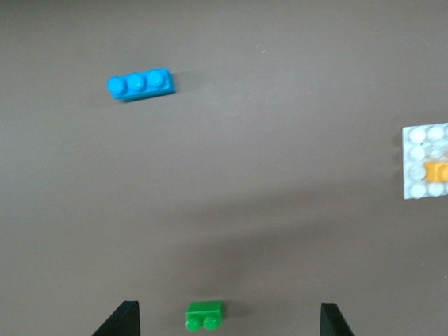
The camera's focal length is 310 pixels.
> Determine whether the green two-stud brick seen at 205,315 is wider than 20 centimetres.
nope
> Please report the distance between the lens and the green two-stud brick seen at 205,315. Answer in centimetres.
55.6 centimetres
